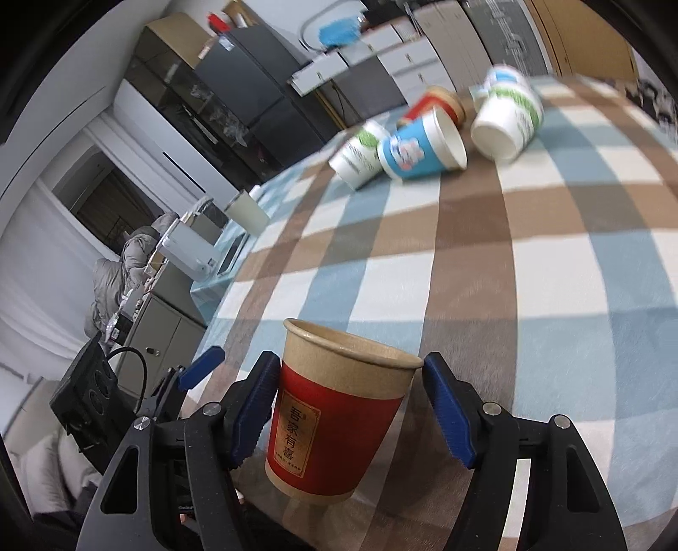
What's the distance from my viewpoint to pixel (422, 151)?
The depth is 23.0 cm.
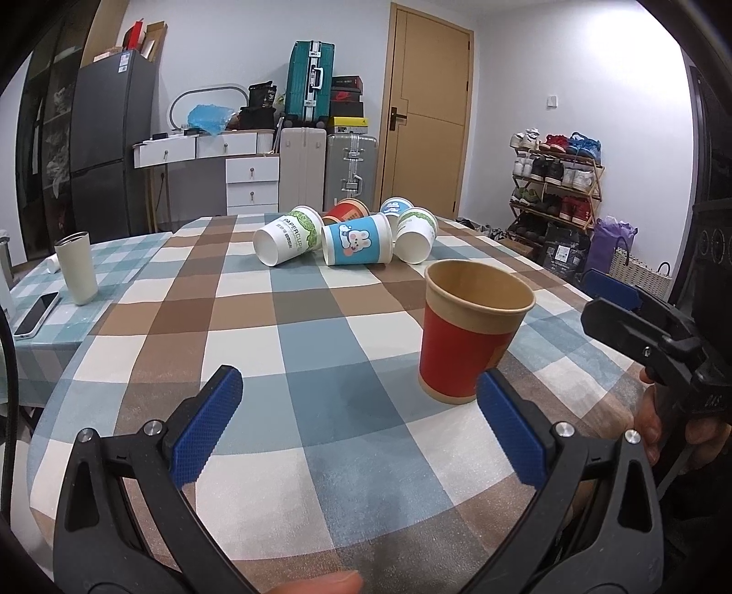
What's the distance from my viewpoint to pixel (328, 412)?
The depth is 16.8 cm.
